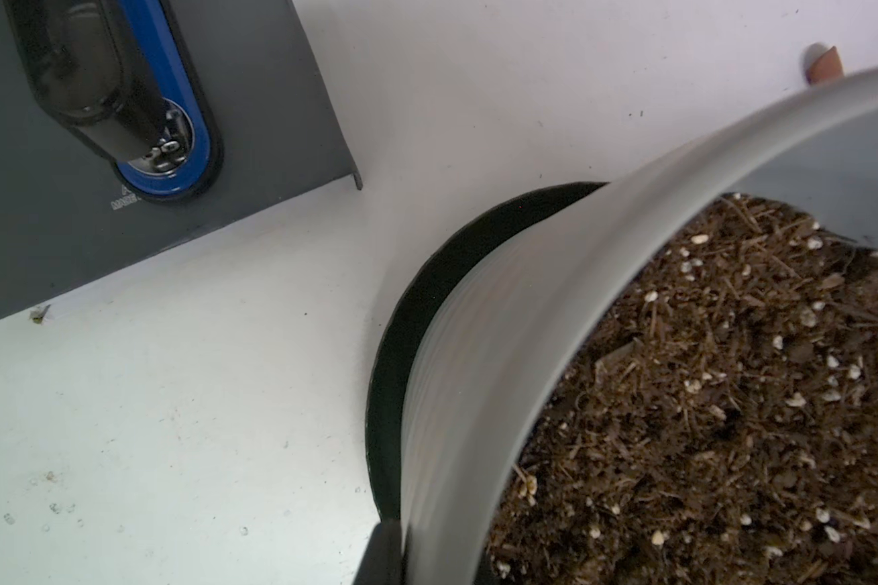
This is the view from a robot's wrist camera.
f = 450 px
1. how far the soil seen at (738, 533) from gripper fingers
Answer in centimetres.
Something like 13.4cm.
